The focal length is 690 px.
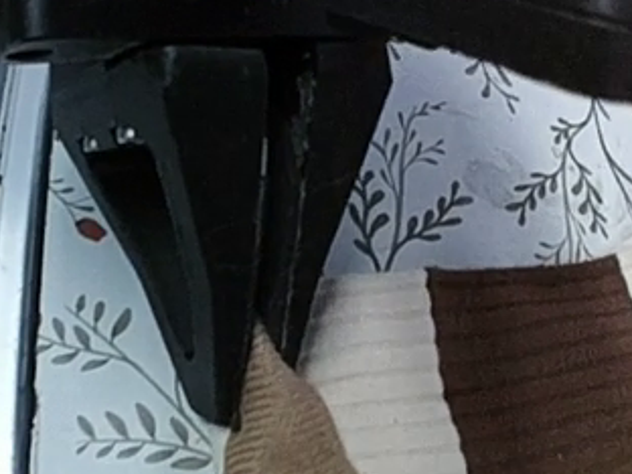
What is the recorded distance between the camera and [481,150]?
0.212m

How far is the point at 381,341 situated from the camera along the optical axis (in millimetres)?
166

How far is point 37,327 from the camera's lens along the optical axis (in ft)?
0.518

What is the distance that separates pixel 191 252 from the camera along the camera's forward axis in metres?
0.121

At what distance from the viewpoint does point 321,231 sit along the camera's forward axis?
0.135 m

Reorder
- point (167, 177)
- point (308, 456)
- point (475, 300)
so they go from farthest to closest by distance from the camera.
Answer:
point (475, 300) > point (308, 456) > point (167, 177)

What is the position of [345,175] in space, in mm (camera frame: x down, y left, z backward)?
(-12, -6, -134)

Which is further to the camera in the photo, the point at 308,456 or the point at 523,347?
the point at 523,347

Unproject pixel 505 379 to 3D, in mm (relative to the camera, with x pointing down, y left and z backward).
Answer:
(35, -47, -165)

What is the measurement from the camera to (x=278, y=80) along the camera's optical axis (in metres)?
0.133

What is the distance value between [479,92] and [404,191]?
0.054m

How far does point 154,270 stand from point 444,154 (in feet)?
0.337

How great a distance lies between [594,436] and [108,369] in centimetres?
12.0

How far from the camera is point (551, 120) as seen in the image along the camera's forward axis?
0.739ft

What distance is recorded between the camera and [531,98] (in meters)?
0.229

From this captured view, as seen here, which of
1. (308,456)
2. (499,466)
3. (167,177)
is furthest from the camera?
(499,466)

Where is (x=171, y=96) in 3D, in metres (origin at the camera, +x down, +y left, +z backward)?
(-0.022, 0.022, -0.104)

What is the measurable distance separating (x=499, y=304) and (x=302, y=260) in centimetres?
6.6

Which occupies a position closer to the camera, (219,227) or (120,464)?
(219,227)

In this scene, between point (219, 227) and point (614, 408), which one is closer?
point (219, 227)

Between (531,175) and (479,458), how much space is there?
95mm

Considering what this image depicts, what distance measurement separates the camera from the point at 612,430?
163 millimetres

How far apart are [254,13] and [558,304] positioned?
11.6 cm
